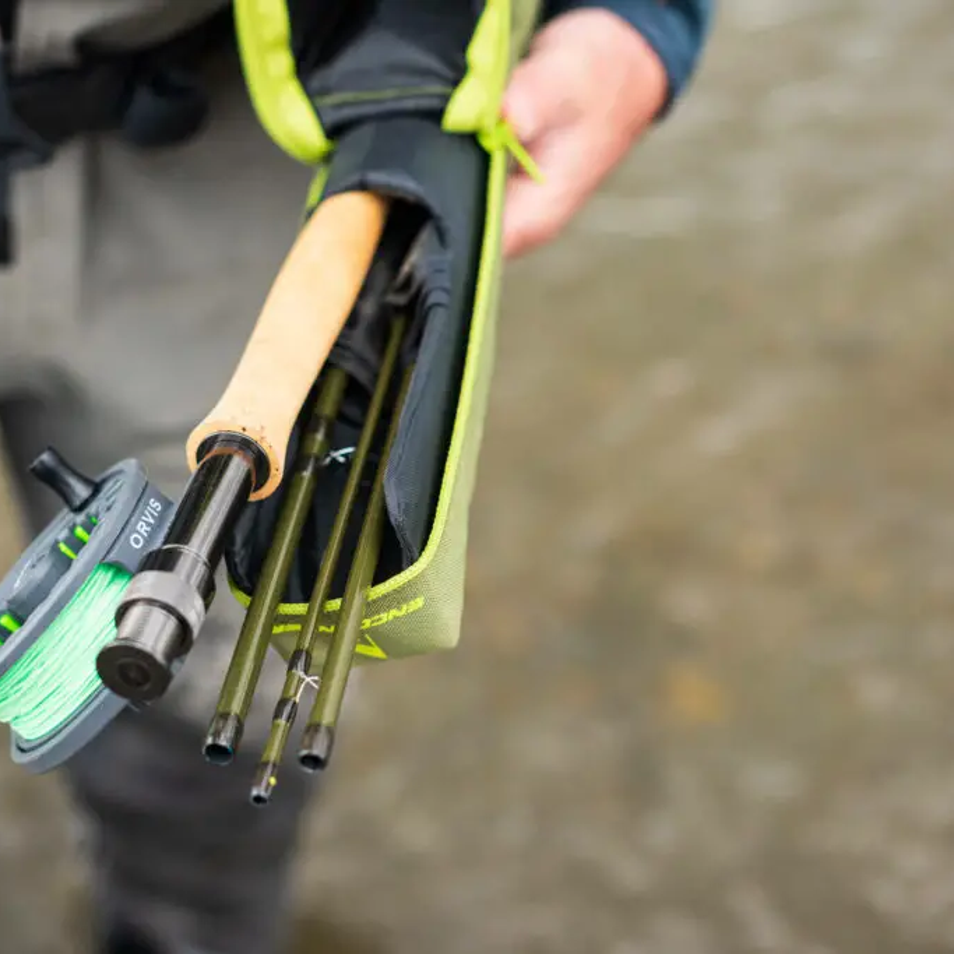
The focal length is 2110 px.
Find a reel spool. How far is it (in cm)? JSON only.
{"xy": [57, 613], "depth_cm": 81.1}
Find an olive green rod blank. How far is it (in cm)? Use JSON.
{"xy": [326, 577], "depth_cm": 81.8}
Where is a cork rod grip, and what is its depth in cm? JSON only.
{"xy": [298, 330], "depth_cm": 86.2}
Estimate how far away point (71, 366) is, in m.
1.21
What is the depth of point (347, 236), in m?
0.92
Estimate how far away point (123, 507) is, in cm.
82.3
